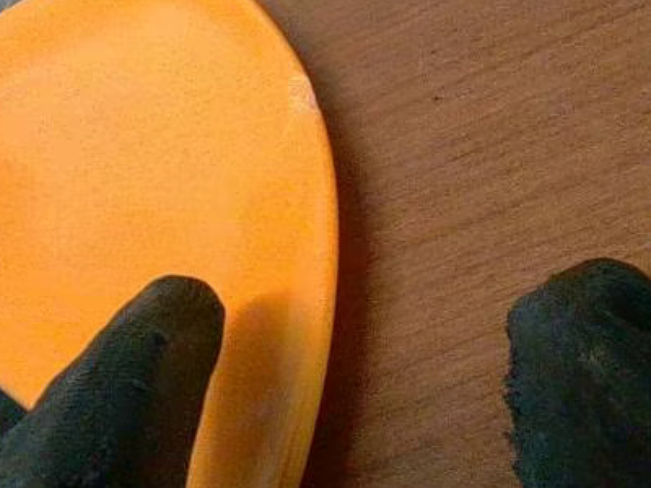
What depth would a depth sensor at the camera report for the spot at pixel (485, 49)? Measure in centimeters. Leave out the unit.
14.5
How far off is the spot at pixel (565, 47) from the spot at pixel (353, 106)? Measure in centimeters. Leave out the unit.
4.6
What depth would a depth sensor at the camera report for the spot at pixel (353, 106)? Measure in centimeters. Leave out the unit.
14.9
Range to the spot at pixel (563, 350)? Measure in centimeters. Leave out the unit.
7.7
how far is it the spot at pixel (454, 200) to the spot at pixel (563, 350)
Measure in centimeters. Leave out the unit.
4.9
